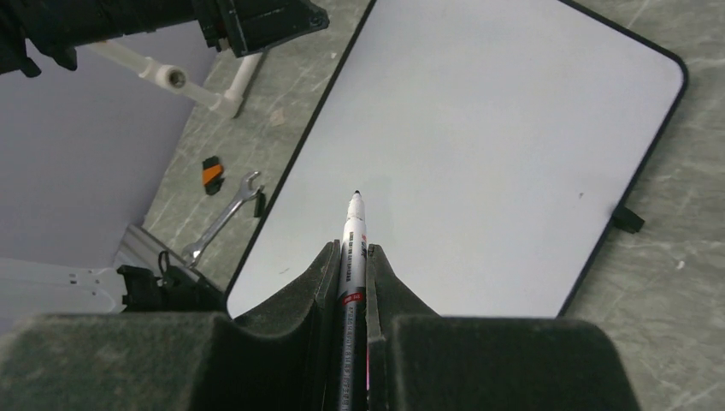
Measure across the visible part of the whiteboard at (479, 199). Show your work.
Real size ≈ 29.0 cm
Edges: (317, 115), (589, 256)
Apparent size = √((589 − 317)² + (256 − 115)²) = 306 px
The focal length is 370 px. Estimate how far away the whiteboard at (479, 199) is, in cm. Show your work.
Distance = focal length × real size / apparent size = 370 × 29.0 / 306 = 35.1 cm
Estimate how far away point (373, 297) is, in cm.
8.9
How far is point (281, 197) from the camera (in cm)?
35.3
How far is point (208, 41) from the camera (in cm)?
28.4
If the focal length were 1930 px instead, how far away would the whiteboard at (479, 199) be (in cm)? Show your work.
Distance = focal length × real size / apparent size = 1930 × 29.0 / 306 = 182.9 cm
